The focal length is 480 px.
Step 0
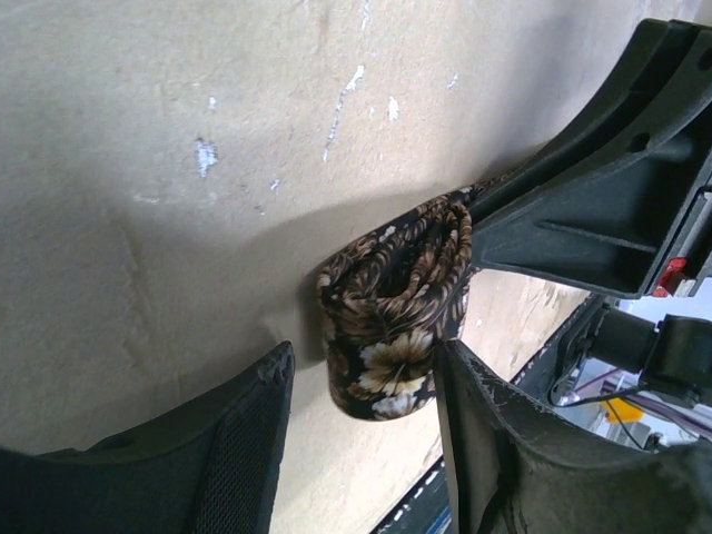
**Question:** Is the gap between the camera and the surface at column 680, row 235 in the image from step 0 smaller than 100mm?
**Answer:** no

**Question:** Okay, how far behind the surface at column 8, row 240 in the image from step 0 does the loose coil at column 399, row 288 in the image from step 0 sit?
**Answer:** around 59mm

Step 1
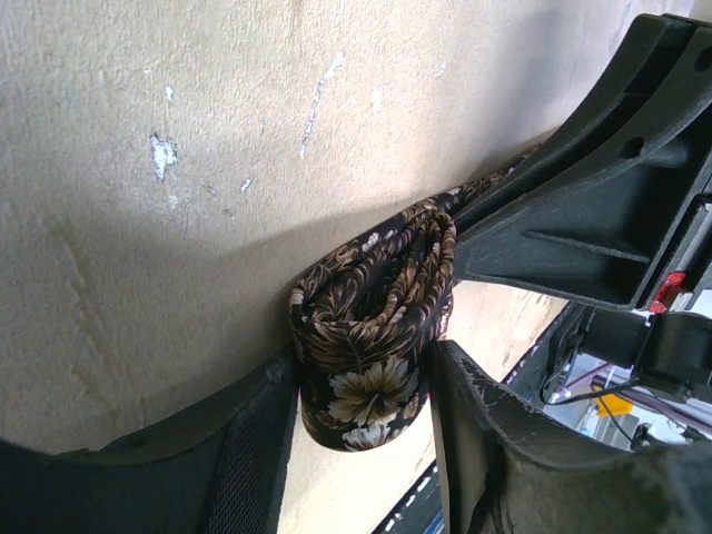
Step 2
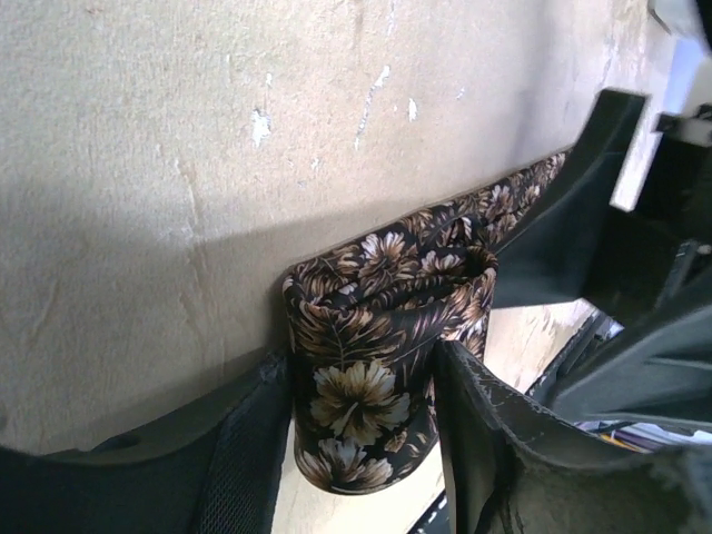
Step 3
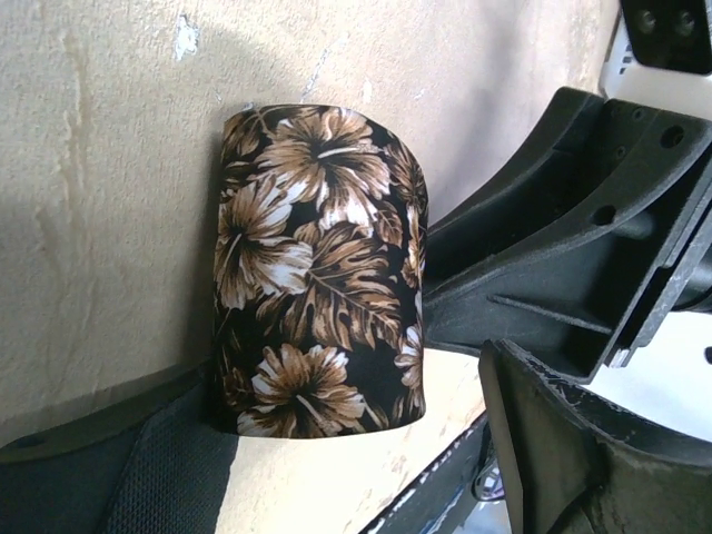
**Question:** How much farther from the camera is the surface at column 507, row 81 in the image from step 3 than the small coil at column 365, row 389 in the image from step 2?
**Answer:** 131mm

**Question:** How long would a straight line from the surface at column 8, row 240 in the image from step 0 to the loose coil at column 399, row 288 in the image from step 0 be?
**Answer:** around 98mm

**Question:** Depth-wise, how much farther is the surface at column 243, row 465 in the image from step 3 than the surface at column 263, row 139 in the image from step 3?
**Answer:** around 57mm

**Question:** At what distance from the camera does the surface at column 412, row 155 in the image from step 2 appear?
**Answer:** around 183mm

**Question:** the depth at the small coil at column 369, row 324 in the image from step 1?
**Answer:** around 132mm

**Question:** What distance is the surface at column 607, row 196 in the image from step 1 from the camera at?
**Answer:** around 167mm

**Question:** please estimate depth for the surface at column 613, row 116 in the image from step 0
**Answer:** around 182mm

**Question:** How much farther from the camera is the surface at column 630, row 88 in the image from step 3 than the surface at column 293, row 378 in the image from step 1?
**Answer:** 62mm

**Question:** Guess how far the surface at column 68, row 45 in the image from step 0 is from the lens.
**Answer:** around 90mm

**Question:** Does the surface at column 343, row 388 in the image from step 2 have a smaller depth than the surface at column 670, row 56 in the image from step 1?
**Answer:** yes

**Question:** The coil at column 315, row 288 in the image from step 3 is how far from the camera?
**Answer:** around 108mm

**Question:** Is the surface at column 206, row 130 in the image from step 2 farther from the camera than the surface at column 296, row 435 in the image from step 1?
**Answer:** no

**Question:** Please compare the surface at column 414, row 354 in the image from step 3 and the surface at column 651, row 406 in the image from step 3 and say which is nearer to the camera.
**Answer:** the surface at column 414, row 354 in the image from step 3

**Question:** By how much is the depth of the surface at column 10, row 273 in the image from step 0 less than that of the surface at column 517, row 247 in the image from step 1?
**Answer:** 83mm

